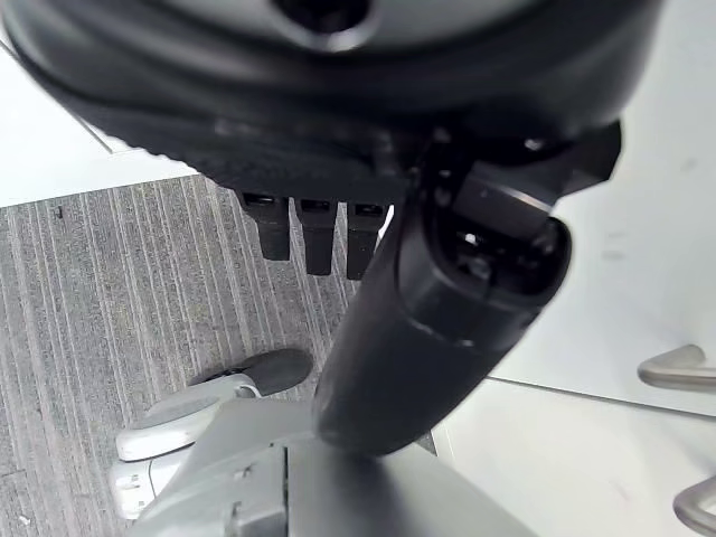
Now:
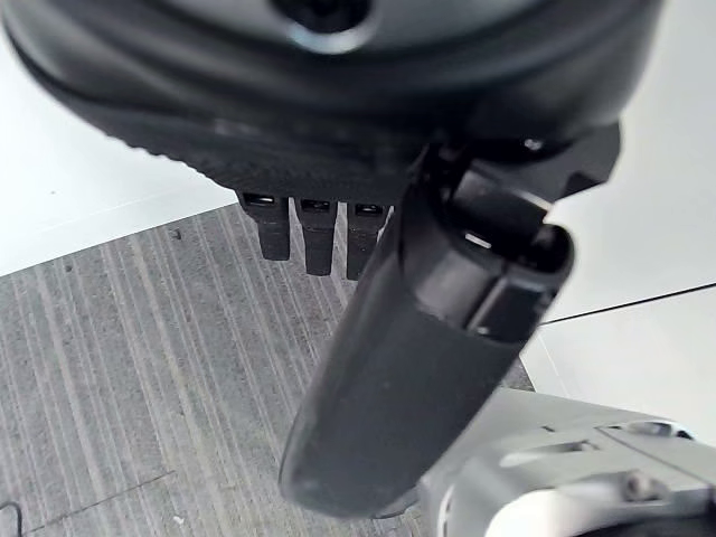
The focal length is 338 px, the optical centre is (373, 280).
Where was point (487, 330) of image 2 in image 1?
on the gripper
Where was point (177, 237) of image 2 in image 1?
[58, 216]
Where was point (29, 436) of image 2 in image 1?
out of view
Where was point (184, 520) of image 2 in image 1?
[30, 521]
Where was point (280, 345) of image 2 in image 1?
[159, 349]
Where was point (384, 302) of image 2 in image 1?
on the gripper
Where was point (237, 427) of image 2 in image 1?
[98, 433]
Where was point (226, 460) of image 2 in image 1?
[81, 466]
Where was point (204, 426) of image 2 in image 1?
[61, 428]
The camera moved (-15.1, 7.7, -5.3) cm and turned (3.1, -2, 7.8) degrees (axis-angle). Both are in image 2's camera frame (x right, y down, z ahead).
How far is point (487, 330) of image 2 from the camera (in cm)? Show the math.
In image 1: it moves with the camera, so can't triangulate
Estimated depth ≈ 5.6 cm
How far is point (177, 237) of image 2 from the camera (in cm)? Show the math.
In image 1: (58, 216)
Lens distortion: small
Without the rotation = (58, 216) rotated by (-3.1, 2, -7.8) degrees = (77, 277)
Disparity in x = 77 − 177 = -100 px
Pixels from centre = 77 − 373 = -296 px
Depth = (focal length × move right − pixels from centre × move ahead) ÷ disparity = (338 × (-15.1) − (-296) × (-5.3)) ÷ (-100) = (-5103.8 − 1568.8) ÷ (-100) = -6672.6 ÷ (-100) = 66.7 cm
